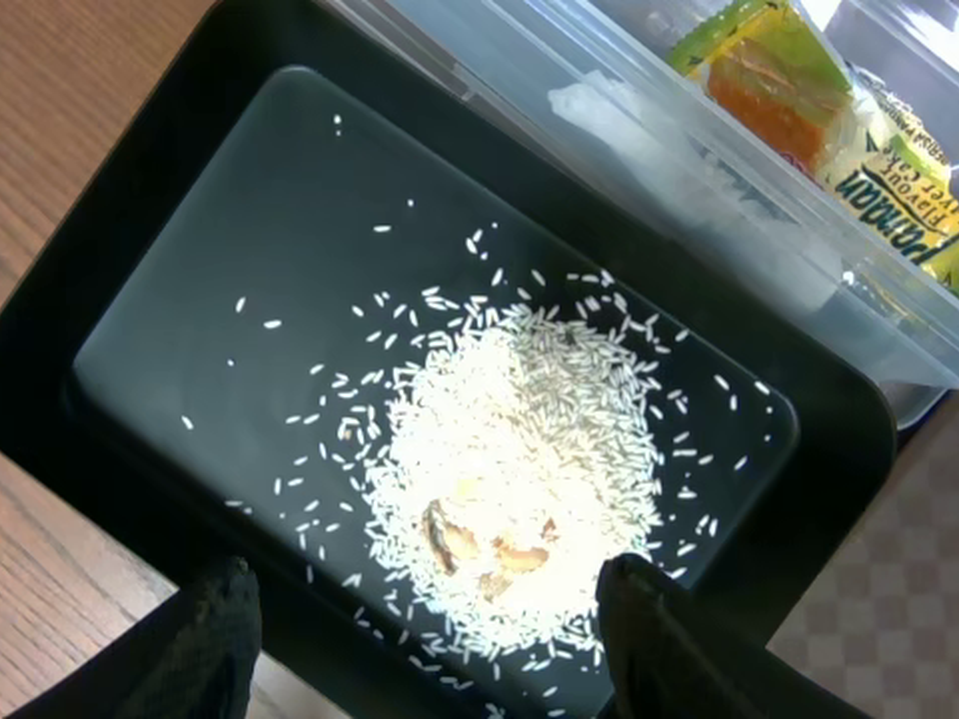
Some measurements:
the black tray near <86, 422> along-axis distance ahead of gripper (cm): 15.0
the black tray near <86, 422> lateral side vs the fingertips: left
